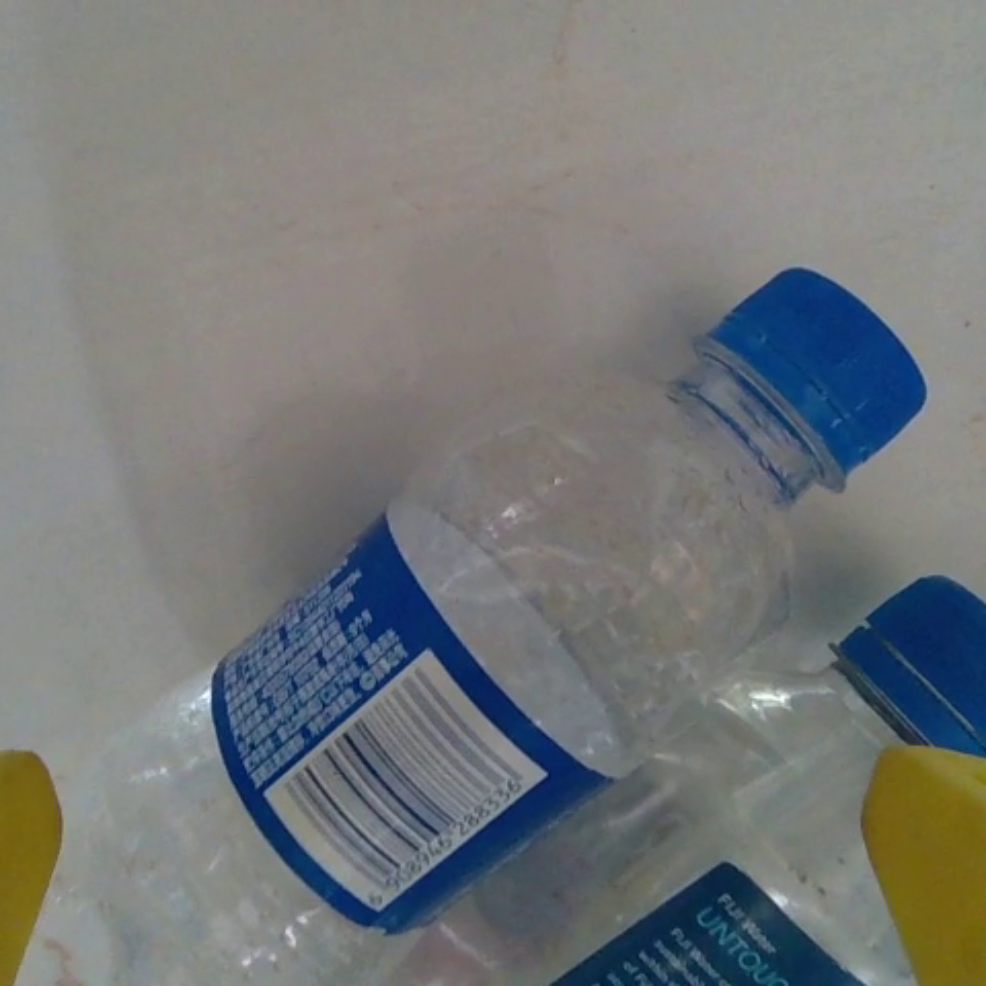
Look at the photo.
If the blue cap at (958, 678) slid straight toward the gripper, which way would it move across this image, left or right?
a. right
b. left
Answer: b
Would the blue cap at (958, 678) get closer to the centre if the camera's view shifted right?
a. yes
b. no
Answer: a
